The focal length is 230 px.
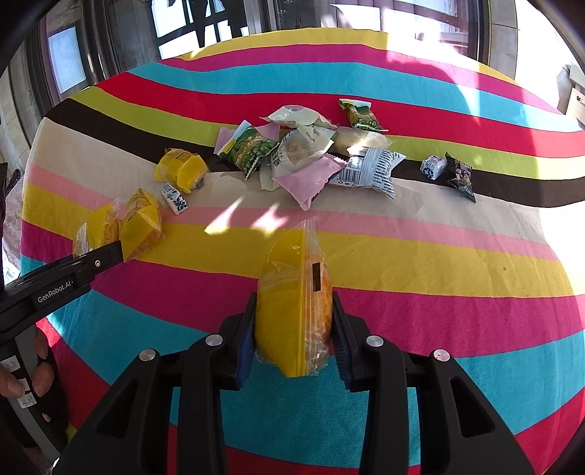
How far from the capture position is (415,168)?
0.217 metres

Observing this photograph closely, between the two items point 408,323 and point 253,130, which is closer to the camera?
point 408,323

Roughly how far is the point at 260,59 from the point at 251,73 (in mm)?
34

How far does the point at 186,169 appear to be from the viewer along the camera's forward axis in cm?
20.0

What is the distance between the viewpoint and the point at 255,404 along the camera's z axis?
3.74 inches

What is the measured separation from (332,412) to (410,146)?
284 mm

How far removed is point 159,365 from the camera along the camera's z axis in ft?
0.201

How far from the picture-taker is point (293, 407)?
0.093 meters

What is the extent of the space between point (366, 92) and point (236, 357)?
0.342 meters

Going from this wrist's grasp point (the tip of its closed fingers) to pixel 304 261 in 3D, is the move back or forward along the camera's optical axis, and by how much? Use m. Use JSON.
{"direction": "back", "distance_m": 0.025}

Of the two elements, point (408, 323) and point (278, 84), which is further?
point (278, 84)

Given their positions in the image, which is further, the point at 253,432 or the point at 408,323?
the point at 408,323

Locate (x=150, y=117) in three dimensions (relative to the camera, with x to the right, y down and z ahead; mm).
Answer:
(-197, -174, 229)

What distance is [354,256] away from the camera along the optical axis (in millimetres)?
151

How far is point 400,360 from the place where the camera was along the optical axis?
64 millimetres

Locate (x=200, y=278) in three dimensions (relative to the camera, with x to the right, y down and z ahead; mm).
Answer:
(-67, 26, 151)

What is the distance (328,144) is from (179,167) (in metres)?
0.147

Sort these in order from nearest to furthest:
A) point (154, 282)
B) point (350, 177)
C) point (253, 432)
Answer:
point (253, 432)
point (154, 282)
point (350, 177)

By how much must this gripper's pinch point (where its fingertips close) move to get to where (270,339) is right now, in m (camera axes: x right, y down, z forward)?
(-0.011, 0.004, -0.041)

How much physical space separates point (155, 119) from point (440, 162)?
0.363 m

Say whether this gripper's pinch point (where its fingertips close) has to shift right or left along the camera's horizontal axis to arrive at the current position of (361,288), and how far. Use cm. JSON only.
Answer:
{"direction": "right", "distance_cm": 4.1}

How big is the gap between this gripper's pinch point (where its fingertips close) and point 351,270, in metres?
0.044

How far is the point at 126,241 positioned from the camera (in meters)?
0.151

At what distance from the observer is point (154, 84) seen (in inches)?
9.45

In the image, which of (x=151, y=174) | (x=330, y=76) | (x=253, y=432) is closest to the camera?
(x=253, y=432)

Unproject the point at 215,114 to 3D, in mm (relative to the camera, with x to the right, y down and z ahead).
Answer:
(-113, -185, 274)

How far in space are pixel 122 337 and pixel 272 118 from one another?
0.829 ft
